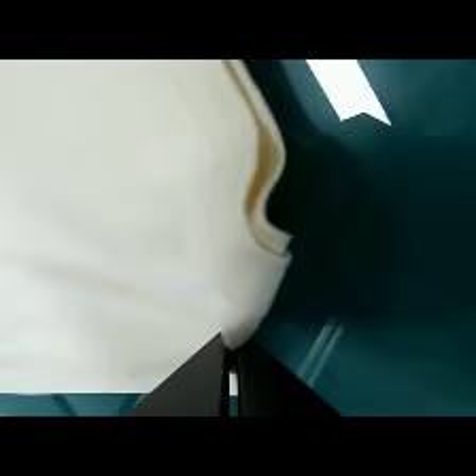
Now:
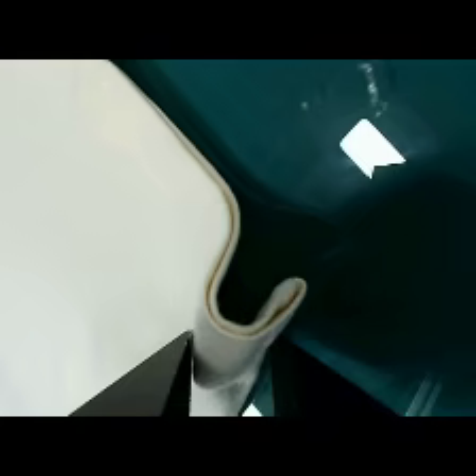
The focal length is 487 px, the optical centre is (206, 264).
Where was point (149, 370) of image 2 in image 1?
on the gripper
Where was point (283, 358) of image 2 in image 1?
on the gripper
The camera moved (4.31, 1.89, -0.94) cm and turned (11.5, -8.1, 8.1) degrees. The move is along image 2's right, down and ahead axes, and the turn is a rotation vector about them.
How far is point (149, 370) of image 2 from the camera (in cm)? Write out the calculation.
Same point in image 1: it moves with the camera, so can't triangulate
Depth ≈ 15.5 cm
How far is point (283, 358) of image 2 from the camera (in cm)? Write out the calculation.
Same point in image 1: it moves with the camera, so can't triangulate
Depth ≈ 17.1 cm
